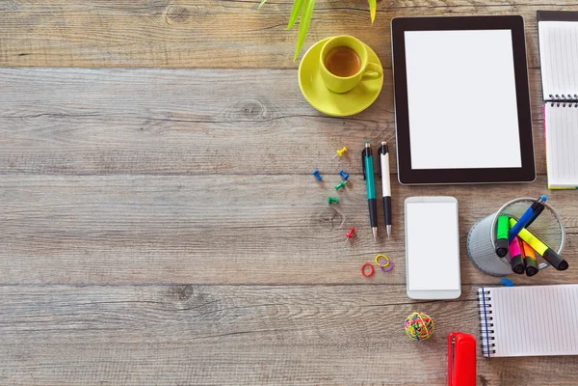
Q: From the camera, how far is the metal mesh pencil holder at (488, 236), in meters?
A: Its depth is about 1.035 m.
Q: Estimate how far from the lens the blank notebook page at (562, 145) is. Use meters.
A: It's about 1.126 m away.
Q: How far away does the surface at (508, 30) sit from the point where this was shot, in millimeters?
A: Roughly 1145 mm.
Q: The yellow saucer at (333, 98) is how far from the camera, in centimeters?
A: The depth is 112.2 cm.
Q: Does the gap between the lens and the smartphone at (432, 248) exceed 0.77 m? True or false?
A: true
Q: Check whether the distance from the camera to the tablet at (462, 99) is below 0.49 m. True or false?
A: false
